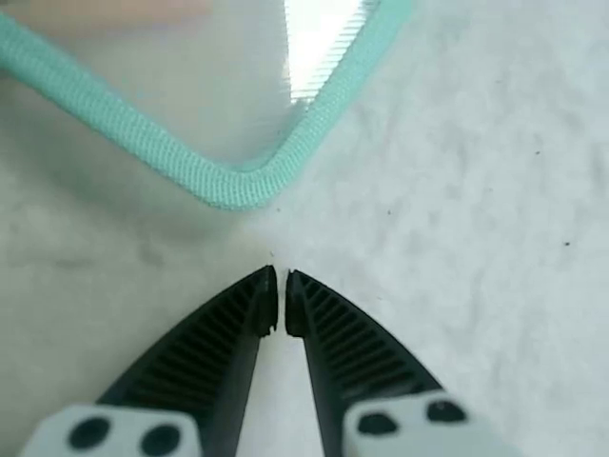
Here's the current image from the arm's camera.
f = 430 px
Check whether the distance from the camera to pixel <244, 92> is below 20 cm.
yes
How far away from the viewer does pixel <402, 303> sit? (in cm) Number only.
14.2
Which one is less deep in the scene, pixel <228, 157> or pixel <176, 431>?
pixel <176, 431>
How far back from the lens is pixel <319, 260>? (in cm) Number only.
14.2
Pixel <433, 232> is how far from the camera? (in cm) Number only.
14.6
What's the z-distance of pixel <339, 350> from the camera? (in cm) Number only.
9.8
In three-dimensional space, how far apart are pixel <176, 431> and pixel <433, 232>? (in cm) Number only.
10.3
